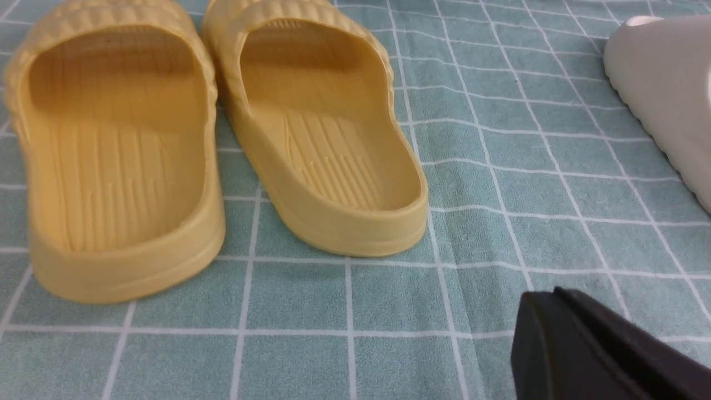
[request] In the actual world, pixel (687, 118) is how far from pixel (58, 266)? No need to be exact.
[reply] Around 14 inches.
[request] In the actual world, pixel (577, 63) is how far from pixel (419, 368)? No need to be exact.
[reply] Around 13 inches.
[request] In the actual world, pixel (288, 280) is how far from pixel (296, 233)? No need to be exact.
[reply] Around 1 inch.
